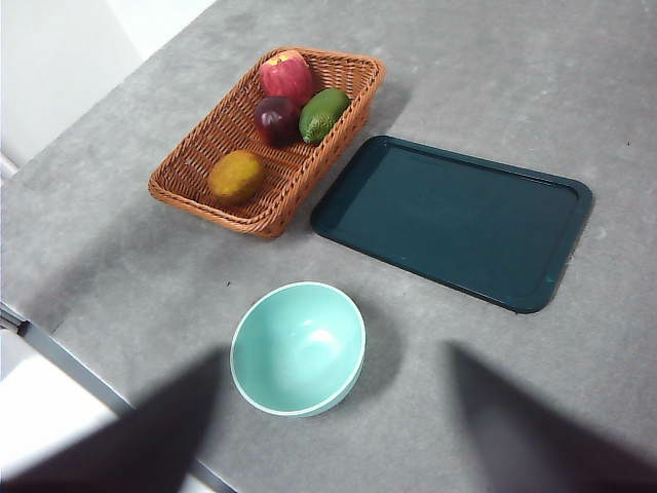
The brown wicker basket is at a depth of 62.1 cm.
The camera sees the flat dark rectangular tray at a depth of 49.2 cm.
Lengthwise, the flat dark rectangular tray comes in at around 27.1 cm.
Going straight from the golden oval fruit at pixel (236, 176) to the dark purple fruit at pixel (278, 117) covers 9.5 cm.
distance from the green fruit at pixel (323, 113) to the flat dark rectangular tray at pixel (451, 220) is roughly 20.1 cm
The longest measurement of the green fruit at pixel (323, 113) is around 7.7 cm.
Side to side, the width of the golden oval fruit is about 7.2 cm.
